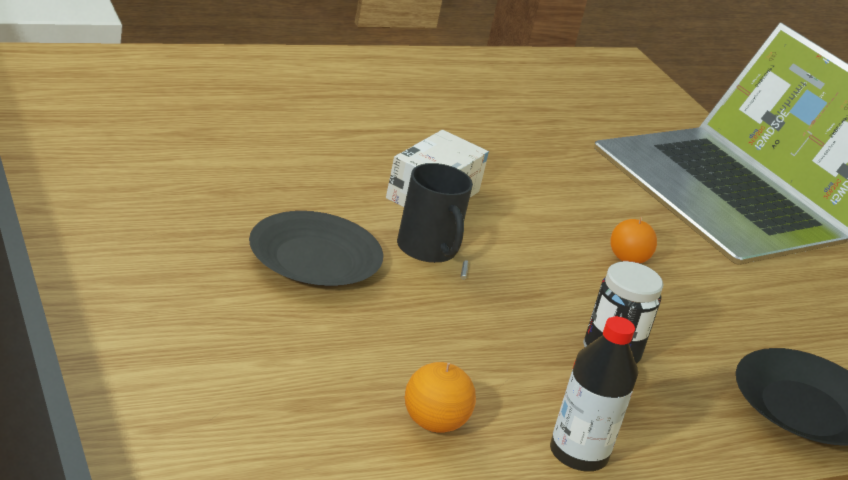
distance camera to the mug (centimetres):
171
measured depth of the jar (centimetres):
158
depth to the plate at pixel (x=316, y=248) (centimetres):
172
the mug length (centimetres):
13
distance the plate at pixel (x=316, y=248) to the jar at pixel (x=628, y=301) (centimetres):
40
